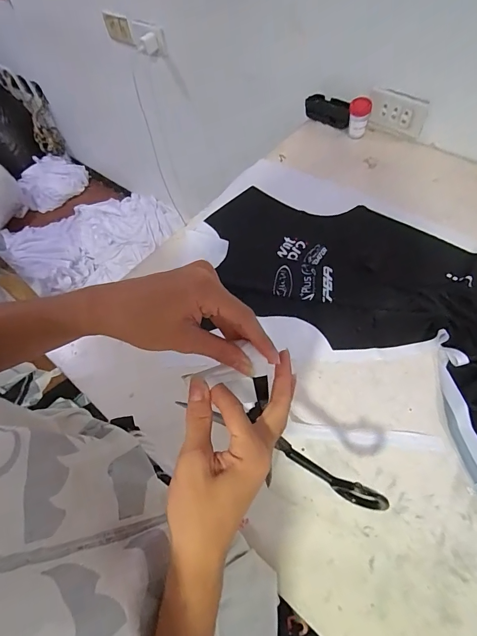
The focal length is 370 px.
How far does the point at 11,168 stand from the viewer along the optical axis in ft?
6.587

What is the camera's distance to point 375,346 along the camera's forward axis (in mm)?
554

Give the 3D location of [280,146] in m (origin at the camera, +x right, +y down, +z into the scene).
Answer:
(0.095, -0.393, 0.844)

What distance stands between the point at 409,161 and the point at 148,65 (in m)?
0.876

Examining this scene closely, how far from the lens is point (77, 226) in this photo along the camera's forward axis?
191.5cm

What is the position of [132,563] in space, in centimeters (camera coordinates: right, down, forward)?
(-7.1, 16.3, 24.5)

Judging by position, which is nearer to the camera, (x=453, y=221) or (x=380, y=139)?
(x=453, y=221)

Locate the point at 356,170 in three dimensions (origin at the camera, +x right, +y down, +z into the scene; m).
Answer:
(0.250, -0.312, 0.779)

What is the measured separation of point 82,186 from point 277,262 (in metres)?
1.946

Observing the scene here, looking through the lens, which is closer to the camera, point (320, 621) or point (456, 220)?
point (320, 621)

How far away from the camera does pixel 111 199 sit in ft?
6.817

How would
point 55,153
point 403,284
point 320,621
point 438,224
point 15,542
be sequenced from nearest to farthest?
1. point 15,542
2. point 320,621
3. point 403,284
4. point 438,224
5. point 55,153

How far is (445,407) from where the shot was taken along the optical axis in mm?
498

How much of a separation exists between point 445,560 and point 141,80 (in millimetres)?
1429

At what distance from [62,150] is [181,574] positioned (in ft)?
8.154

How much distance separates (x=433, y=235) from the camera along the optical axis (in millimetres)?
665

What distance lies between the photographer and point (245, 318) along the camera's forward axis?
27.4cm

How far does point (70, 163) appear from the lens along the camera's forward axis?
7.305 feet

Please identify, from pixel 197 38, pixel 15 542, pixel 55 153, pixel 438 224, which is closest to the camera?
pixel 15 542

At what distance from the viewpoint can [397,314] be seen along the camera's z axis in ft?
1.870

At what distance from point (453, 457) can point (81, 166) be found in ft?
7.711

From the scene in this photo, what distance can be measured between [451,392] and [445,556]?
19.8cm

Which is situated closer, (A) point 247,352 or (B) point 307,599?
(A) point 247,352
